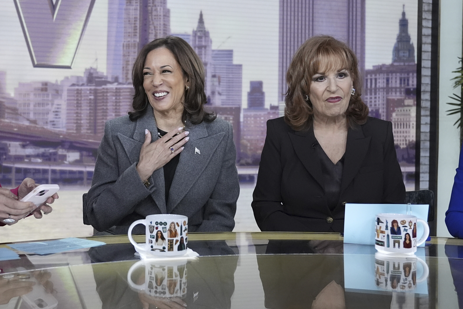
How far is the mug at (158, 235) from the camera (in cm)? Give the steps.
Endpoints: (127, 235), (187, 235)
Actual span ≈ 12.6 cm
Span in the image = 187 − 127 = 60 px
Focal length ≈ 630 px
Distance = focal length × actual span ÷ span in the image = 630 × 12.6 ÷ 60 = 132.3 cm
